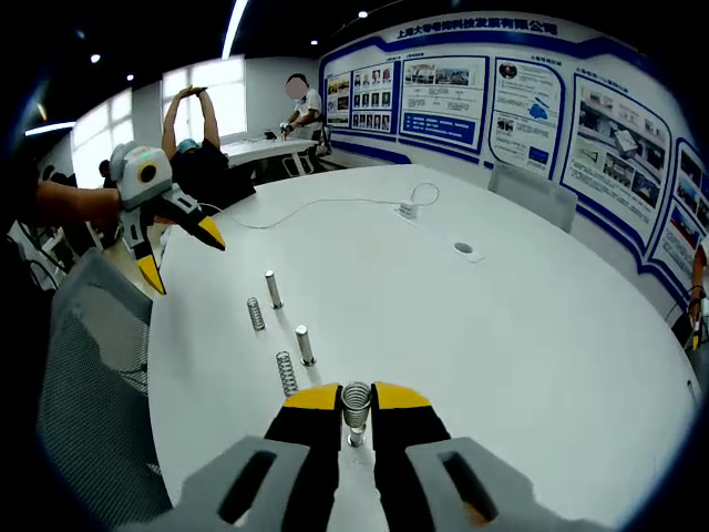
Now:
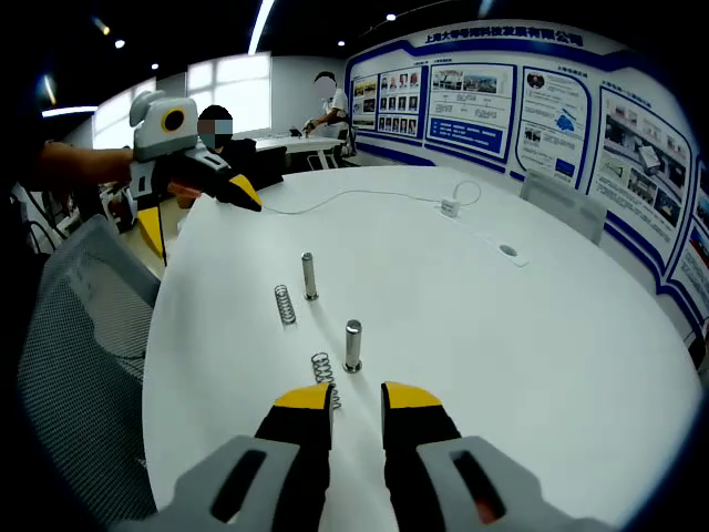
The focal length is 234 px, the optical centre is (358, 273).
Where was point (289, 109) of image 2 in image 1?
[264, 110]
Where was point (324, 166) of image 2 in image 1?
[298, 168]
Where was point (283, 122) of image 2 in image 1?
[258, 124]
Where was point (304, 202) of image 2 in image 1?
[273, 215]
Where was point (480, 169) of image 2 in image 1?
[453, 160]
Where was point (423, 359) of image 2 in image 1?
[367, 354]
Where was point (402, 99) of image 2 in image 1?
[375, 95]
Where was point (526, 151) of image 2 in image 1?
[499, 141]
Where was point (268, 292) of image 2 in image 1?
[242, 304]
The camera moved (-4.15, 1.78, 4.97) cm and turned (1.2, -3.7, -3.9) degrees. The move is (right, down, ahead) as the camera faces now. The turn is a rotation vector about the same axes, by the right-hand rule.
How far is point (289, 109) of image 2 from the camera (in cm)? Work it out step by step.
In image 1: (264, 110)
Lens distortion: too large to triangulate
Estimated depth: about 346.6 cm
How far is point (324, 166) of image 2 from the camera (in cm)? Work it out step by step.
In image 1: (298, 168)
Lens distortion: too large to triangulate
Estimated depth: about 208.4 cm
